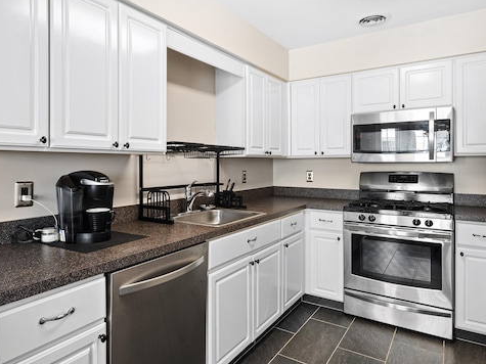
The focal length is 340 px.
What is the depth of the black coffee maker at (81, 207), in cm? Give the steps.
Edge pixels: (84, 170), (84, 243)
Physical size ≈ 35.5 cm
Size in pixels = 243 − 170 = 73 px
Distance from the camera = focal length × physical size / size in pixels = 340 × 35.5 / 73 = 165.3 cm
